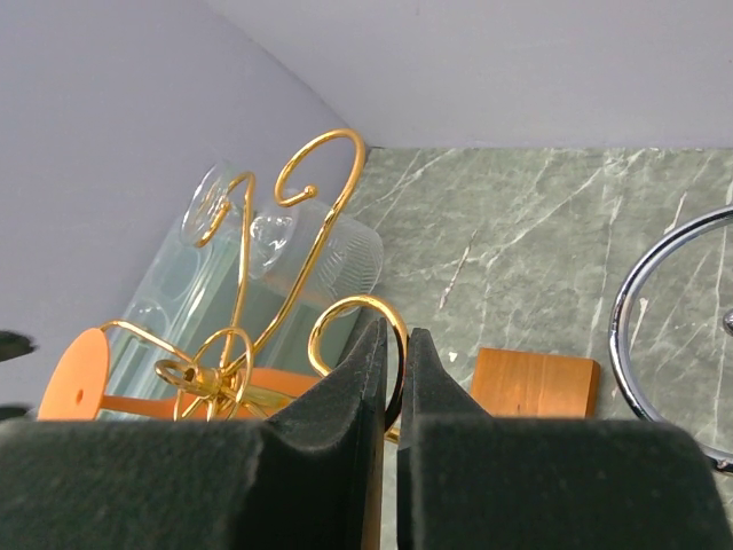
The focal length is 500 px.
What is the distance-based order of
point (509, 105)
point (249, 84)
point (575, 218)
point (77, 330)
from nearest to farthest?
1. point (575, 218)
2. point (509, 105)
3. point (77, 330)
4. point (249, 84)

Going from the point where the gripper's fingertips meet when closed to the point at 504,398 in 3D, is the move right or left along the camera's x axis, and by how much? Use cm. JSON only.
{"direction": "right", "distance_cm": 12.1}

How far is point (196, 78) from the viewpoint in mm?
681

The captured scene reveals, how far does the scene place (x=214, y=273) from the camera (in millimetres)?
568

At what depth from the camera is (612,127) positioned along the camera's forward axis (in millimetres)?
486

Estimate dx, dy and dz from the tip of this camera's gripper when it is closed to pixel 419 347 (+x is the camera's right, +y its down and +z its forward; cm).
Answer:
(0.3, 0.0, -2.8)

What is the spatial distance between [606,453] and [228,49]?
76.5 cm

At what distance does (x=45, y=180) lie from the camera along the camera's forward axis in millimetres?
609

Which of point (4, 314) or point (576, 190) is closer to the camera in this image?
point (576, 190)

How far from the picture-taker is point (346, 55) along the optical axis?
626 millimetres

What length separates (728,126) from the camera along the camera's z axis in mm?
405

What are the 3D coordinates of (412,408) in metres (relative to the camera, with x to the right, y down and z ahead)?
(0.008, 0.023, 0.084)

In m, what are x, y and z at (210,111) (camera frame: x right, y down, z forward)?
(-0.211, -0.223, 0.701)

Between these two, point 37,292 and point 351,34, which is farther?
point 37,292

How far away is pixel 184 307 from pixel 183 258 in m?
0.08

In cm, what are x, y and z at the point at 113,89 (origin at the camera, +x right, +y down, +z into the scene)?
(-30.2, -22.3, 62.9)

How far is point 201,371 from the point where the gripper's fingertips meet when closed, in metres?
0.12

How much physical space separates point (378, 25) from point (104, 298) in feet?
1.56

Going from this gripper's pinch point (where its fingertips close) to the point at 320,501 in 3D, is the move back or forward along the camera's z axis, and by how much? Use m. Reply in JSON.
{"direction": "back", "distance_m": 0.098}

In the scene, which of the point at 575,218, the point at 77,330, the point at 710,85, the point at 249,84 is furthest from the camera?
the point at 249,84

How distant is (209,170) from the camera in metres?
0.72

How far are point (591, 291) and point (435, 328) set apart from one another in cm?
18.6

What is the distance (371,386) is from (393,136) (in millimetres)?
715

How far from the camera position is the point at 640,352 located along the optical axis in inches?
15.99

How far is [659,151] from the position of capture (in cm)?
46.8

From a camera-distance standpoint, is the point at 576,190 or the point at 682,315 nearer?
the point at 682,315

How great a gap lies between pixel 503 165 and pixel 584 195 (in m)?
0.13
